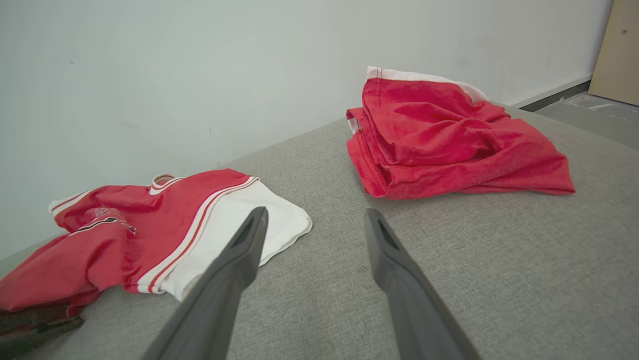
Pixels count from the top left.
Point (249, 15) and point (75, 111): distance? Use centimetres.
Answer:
45.1
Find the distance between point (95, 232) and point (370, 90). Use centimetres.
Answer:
31.2
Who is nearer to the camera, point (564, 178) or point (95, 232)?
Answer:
point (564, 178)
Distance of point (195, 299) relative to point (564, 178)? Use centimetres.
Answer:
24.6
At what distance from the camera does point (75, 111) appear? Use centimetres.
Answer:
54.6
